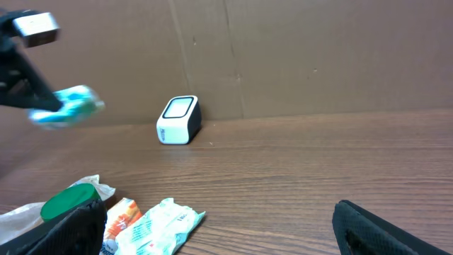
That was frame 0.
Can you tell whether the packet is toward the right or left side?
Left
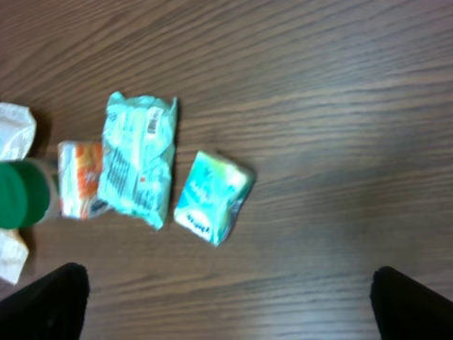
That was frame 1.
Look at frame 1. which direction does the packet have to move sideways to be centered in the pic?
Right
